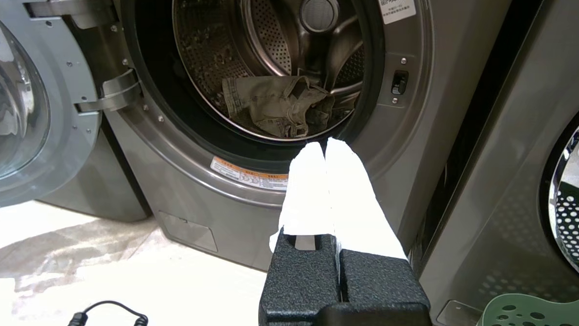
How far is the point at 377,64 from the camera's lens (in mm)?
441

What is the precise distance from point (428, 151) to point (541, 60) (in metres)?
0.173

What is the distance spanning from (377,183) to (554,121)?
9.79 inches

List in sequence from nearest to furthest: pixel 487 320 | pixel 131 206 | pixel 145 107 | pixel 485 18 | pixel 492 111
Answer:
pixel 485 18 → pixel 492 111 → pixel 487 320 → pixel 145 107 → pixel 131 206

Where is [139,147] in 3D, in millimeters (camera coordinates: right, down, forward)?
(-313, -32, 668)

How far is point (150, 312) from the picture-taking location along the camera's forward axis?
0.774 m

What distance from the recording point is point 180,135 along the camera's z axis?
654 millimetres

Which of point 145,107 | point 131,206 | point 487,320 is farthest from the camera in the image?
point 131,206

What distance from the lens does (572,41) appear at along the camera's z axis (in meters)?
0.308

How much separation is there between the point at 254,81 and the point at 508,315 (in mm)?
630

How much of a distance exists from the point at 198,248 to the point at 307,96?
52.1 cm

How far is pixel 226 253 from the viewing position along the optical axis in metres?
0.834

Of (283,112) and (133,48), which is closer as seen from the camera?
(133,48)

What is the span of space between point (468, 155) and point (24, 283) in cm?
109.1

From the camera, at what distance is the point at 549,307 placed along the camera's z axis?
1.525ft

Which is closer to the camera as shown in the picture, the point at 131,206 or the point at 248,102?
the point at 248,102

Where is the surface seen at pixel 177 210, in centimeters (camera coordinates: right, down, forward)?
(-27.4, 11.7, 78.2)

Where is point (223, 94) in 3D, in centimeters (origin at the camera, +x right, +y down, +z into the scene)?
(-14.7, -15.5, 71.3)

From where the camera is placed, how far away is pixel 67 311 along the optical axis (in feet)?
2.557

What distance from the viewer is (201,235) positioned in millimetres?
820

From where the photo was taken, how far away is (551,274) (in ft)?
1.578

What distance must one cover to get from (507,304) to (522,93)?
33.9 centimetres

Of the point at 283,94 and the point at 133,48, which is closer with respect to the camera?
the point at 133,48
